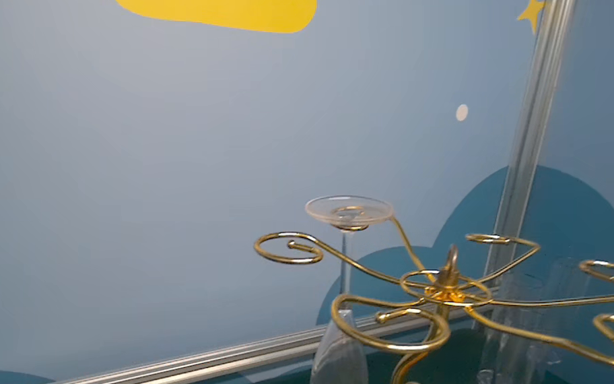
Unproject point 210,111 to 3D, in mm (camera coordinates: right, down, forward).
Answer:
(-119, -84, 573)

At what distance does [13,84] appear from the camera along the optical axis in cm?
46.5

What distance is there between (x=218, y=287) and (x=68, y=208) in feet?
0.716

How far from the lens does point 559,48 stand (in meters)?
0.810

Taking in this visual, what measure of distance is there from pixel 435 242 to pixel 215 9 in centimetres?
51.6

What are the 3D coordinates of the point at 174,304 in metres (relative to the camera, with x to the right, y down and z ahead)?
(-0.185, 0.148, 0.600)

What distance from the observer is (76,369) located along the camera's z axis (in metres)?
0.546

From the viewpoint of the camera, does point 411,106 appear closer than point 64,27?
No

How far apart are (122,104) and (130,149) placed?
1.81 inches

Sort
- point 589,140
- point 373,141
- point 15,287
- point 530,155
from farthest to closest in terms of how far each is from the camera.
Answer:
1. point 530,155
2. point 589,140
3. point 373,141
4. point 15,287

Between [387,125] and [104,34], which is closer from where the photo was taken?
[104,34]

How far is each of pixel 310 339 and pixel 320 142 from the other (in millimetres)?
281

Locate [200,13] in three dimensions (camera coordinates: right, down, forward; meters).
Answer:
(-0.121, -0.175, 0.544)

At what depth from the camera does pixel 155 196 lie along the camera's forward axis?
558 mm

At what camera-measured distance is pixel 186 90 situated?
1.814 feet

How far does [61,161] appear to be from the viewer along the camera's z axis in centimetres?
49.8

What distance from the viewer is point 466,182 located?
834 mm

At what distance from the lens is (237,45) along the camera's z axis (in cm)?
57.3

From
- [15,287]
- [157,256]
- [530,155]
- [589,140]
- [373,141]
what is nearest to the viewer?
[15,287]

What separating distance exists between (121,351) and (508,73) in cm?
72.7

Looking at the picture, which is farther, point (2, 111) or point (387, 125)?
point (387, 125)

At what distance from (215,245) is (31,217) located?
0.221 metres

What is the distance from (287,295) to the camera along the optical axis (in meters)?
0.698
